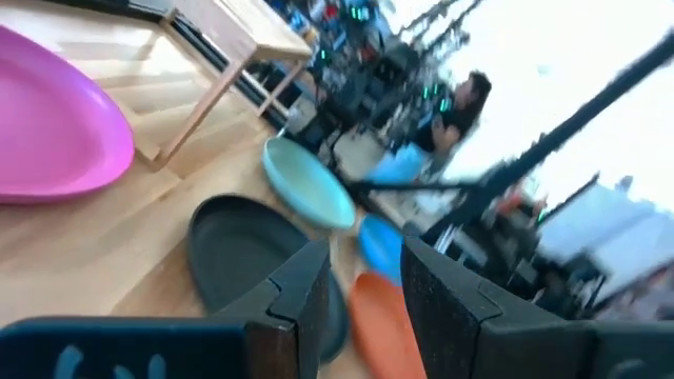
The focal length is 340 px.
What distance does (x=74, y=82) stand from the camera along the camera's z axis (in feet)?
1.037

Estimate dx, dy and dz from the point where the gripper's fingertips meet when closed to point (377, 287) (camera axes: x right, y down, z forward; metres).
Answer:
(0.046, 0.121, 0.390)

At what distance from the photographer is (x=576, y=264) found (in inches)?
28.54

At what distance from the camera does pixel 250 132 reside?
2.010 ft

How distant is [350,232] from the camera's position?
63.1cm

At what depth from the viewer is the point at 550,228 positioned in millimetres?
2095

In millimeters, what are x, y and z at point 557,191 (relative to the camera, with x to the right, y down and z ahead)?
(1596, -11, 2474)

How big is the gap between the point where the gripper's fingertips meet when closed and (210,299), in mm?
199

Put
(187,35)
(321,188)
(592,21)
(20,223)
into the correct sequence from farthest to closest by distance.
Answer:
1. (592,21)
2. (187,35)
3. (321,188)
4. (20,223)

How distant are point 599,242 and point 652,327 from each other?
2.464 metres

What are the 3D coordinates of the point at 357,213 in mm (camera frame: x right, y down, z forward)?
(39, 45, 741)

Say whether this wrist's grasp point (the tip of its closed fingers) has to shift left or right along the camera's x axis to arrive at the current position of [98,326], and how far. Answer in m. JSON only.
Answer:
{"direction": "left", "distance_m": 0.035}

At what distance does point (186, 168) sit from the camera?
39.4 centimetres

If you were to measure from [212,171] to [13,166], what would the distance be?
0.206 meters

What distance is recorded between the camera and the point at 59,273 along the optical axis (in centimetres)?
21.5

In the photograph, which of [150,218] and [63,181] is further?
[150,218]

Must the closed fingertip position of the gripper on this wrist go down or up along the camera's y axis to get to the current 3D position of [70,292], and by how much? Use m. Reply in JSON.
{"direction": "down", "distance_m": 0.043}

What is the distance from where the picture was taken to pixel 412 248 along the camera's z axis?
0.095 metres

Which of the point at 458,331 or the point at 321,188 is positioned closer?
the point at 458,331

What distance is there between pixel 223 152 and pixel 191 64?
256mm

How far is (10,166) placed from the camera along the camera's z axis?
0.768 ft

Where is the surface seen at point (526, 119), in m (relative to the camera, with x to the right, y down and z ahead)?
(1.741, -0.682, 3.159)

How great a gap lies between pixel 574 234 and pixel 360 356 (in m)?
2.162

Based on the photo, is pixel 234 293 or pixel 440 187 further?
pixel 440 187

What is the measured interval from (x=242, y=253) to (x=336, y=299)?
12.2 cm

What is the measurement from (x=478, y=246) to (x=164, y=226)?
6.360 feet

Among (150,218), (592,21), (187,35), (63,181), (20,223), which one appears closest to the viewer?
(20,223)
